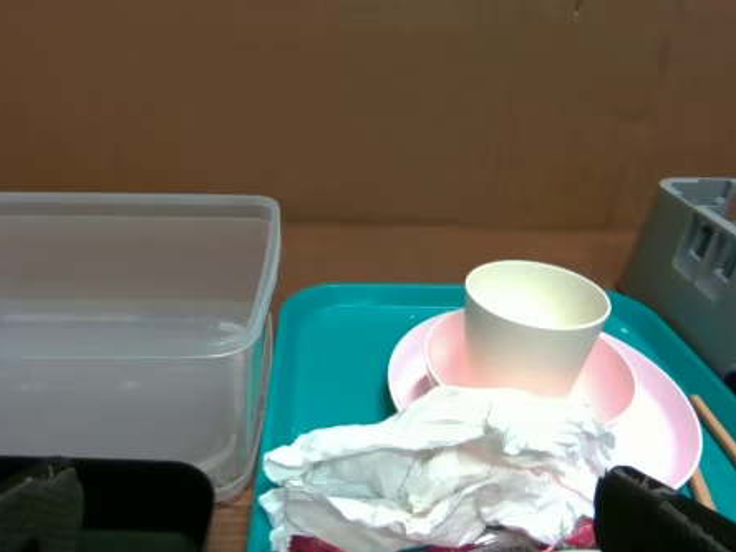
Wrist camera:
**How far must you still advance to be level with the pink plate near (658, 428) (inches)? Answer in JSON.**
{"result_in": 7.2}

**Compared with the jaws, is the pink plate near (658, 428) on the left or the right? Answer in JSON.**
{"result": "right"}

**Please estimate how far the teal plastic serving tray near (345, 320) lies ahead of the gripper tips along its pointing axis. (in inches) Answer in JSON.**
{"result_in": 12.4}

